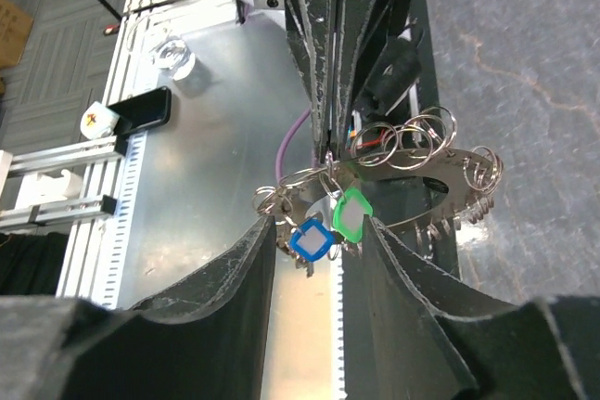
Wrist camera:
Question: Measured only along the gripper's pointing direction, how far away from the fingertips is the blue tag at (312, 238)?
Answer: Measured along the approach axis, the fingertips are short of the blue tag at (312, 238) by 1.4 centimetres.

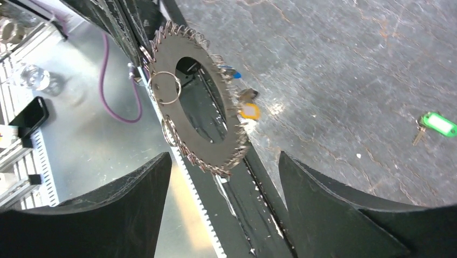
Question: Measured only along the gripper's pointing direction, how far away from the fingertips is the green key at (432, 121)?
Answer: Measured along the approach axis, the fingertips are short of the green key at (432, 121) by 15.2 centimetres.

